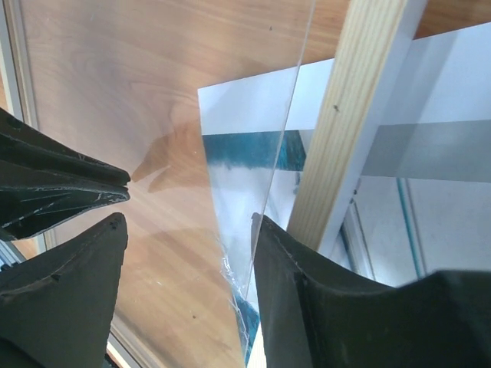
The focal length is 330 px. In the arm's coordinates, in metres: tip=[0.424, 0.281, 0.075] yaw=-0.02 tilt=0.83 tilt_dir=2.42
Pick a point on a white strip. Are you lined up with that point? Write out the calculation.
White strip: at (462, 78)
Going straight down, the gripper lands at: (243, 188)
Offset right in the picture ≈ 0.085 m
Offset up in the picture ≈ 0.064 m
Picture right, in the arm's axes = (cos(yaw), sin(yaw)) = (cos(-0.02), sin(-0.02)) = (1.000, -0.020)
Picture up, in the arm's axes = (-sin(yaw), cos(yaw)) = (0.020, 1.000)
Move = offset right * picture right + offset up * picture up = 0.085 * (1.000, -0.020) + 0.064 * (0.020, 1.000) = (0.086, 0.062) m
Goal = tip + move = (0.424, 0.281) + (0.086, 0.062) = (0.510, 0.343) m
Distance to move = sqrt(0.086^2 + 0.062^2) = 0.106 m
Lined up (within 0.02 m)? 0.106 >= 0.02, so no
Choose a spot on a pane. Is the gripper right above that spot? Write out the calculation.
Pane: at (127, 55)
Going straight down, the gripper lands at: (243, 188)
Offset right in the picture ≈ -0.099 m
Offset up in the picture ≈ 0.070 m
Picture right, in the arm's axes = (cos(yaw), sin(yaw)) = (cos(-0.02), sin(-0.02)) = (1.000, -0.020)
Picture up, in the arm's axes = (-sin(yaw), cos(yaw)) = (0.020, 1.000)
Move = offset right * picture right + offset up * picture up = -0.099 * (1.000, -0.020) + 0.070 * (0.020, 1.000) = (-0.098, 0.072) m
Goal = tip + move = (0.424, 0.281) + (-0.098, 0.072) = (0.326, 0.353) m
Distance to move = sqrt((-0.098)^2 + 0.072^2) = 0.122 m
Lined up (within 0.02 m)? 0.122 >= 0.02, so no
